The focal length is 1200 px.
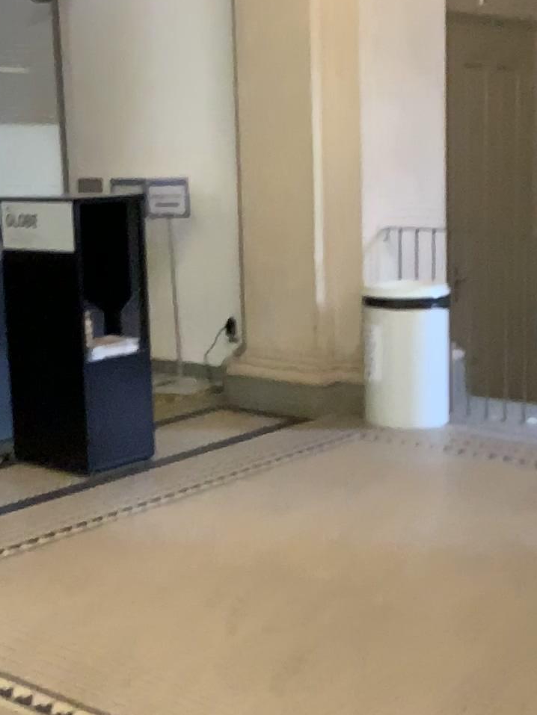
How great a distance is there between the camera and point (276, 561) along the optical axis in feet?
13.8

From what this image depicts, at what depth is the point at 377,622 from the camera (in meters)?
3.65

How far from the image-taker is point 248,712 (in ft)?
10.2

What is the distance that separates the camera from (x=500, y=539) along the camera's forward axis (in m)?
4.38

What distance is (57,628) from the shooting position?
3.68 m

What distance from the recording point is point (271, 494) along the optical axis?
4.99 meters

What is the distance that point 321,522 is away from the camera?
4.61 m
